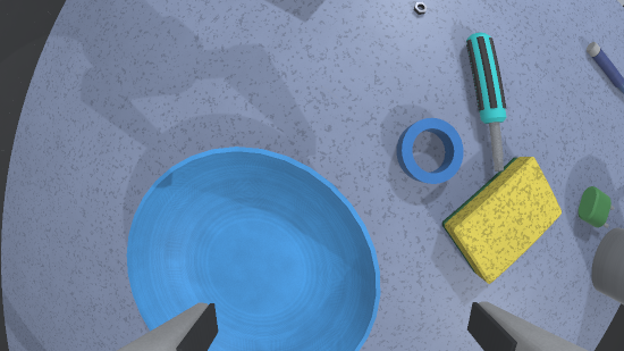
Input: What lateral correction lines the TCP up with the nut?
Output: 7.2 centimeters right
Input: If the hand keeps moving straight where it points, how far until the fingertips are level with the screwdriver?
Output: 9.7 centimeters
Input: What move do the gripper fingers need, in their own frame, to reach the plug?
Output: 23.7 centimeters right / 3.1 centimeters up / 8.9 centimeters forward
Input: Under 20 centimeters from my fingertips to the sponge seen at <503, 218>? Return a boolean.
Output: true
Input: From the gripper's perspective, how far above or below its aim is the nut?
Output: 19.5 centimeters up
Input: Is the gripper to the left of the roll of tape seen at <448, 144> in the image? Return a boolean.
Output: true
